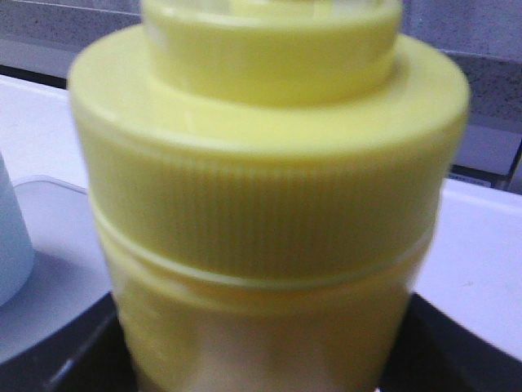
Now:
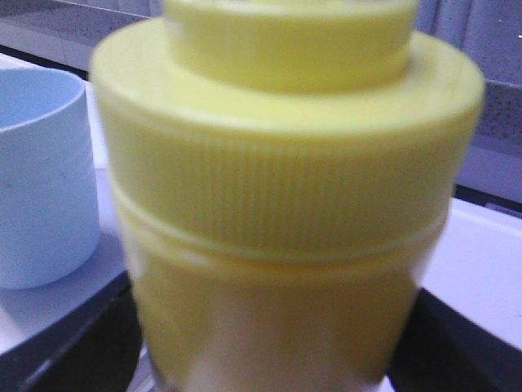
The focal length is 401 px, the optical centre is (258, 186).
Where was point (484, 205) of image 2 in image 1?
hidden
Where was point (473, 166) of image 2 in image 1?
hidden
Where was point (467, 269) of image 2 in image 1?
hidden
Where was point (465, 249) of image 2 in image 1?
hidden
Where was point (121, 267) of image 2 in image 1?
[59, 289]
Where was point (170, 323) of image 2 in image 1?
moved
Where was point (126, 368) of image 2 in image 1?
on the gripper
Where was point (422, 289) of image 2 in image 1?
on the gripper
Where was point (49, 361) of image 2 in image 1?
on the gripper
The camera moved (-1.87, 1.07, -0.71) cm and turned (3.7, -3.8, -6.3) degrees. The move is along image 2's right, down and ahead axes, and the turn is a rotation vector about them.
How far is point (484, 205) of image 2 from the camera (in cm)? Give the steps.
In image 1: hidden, so can't triangulate
Depth ≈ 32.4 cm
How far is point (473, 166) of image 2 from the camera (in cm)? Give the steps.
In image 1: hidden, so can't triangulate
Depth ≈ 31.6 cm
